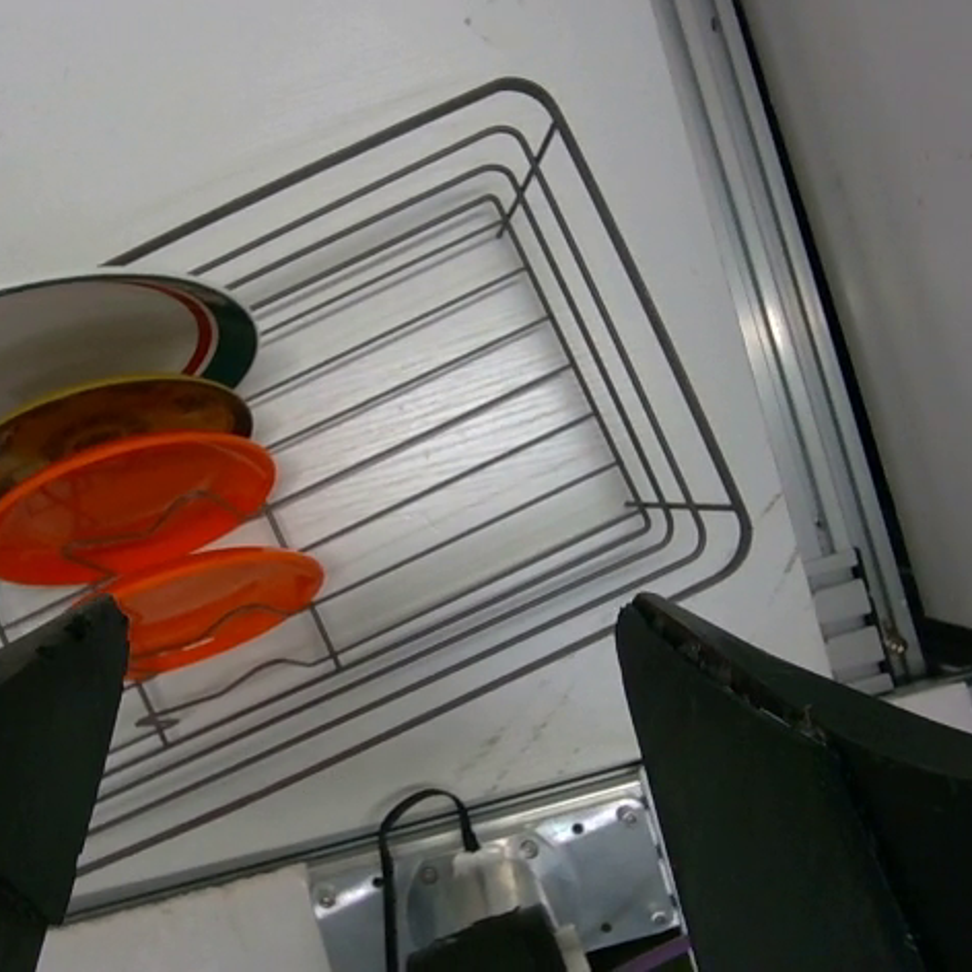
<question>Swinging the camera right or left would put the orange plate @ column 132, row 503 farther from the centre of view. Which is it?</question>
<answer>right</answer>
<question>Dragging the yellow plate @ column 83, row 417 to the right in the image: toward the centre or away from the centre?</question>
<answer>toward the centre</answer>
